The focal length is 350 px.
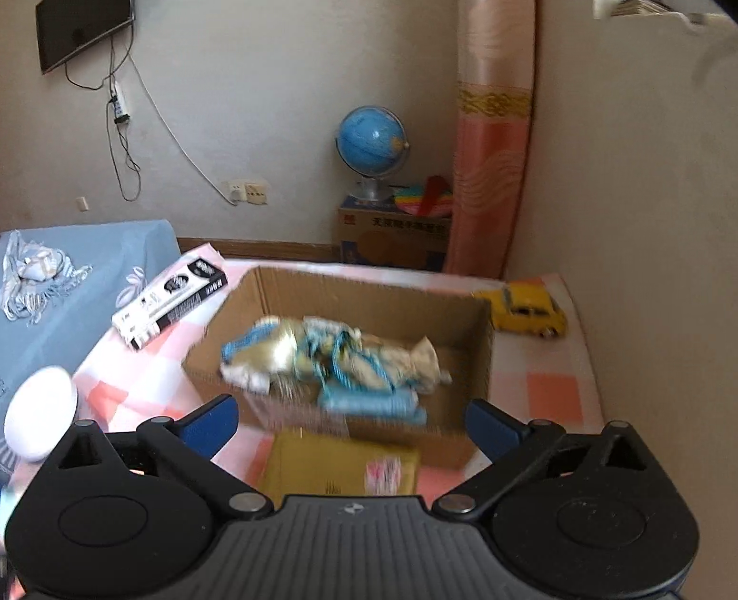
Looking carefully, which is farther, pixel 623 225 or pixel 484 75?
pixel 484 75

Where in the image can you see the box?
[475, 366]

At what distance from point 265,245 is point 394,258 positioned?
0.625m

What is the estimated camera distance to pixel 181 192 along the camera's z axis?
133.4 centimetres

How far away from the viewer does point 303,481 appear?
0.610ft

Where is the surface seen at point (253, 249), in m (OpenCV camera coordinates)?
(-0.489, -0.216, 1.443)

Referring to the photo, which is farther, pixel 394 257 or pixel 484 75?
pixel 394 257

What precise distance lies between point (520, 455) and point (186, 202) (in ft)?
5.263

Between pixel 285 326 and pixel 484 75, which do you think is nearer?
pixel 285 326

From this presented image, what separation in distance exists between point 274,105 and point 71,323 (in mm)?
925

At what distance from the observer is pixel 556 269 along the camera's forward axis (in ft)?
1.576

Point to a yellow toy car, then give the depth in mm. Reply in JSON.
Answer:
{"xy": [528, 310], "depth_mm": 343}

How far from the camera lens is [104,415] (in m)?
0.276

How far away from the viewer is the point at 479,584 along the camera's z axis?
0.037 meters

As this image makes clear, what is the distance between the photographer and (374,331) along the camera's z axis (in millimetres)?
343

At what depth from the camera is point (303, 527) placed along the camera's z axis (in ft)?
0.160

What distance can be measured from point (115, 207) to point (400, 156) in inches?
57.37

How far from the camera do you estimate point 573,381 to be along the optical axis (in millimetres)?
304

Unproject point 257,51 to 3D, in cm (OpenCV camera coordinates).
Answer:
(-35.7, -83.5, 92.7)
